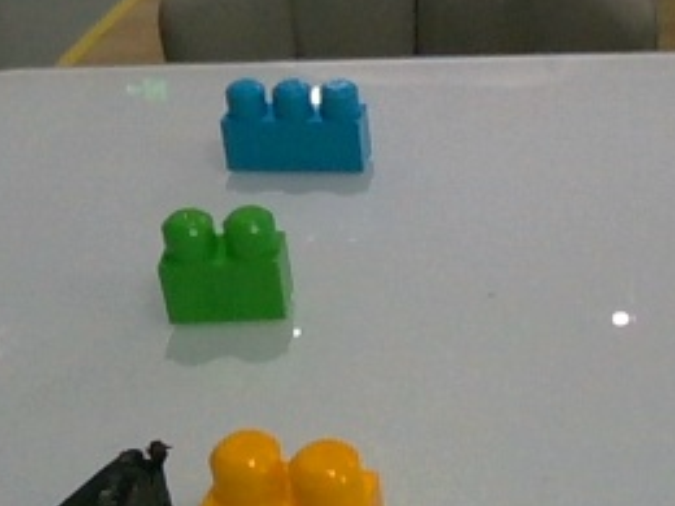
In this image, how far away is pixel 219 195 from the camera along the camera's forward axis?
2.308 ft

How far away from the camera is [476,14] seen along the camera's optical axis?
1041 mm

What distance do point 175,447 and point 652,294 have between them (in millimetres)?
264

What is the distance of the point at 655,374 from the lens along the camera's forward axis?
0.501 m

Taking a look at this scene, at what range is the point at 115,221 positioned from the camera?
689 millimetres

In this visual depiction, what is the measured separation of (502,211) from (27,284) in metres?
0.289

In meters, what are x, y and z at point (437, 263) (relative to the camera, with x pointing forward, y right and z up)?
(0.607, 0.059, -0.006)

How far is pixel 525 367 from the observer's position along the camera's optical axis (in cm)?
51.7

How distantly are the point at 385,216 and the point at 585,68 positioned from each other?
0.951ft

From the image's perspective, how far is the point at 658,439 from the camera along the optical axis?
462 mm

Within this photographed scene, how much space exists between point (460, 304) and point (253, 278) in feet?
0.371

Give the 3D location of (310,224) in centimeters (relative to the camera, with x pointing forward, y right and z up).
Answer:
(66.0, -1.6, 1.8)

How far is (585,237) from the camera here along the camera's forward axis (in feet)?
2.020

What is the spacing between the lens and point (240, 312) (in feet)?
1.867

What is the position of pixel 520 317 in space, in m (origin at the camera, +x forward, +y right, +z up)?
(0.554, 0.099, -0.035)

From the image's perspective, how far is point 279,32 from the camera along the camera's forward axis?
106.5 centimetres

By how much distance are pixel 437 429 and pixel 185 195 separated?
0.294 meters
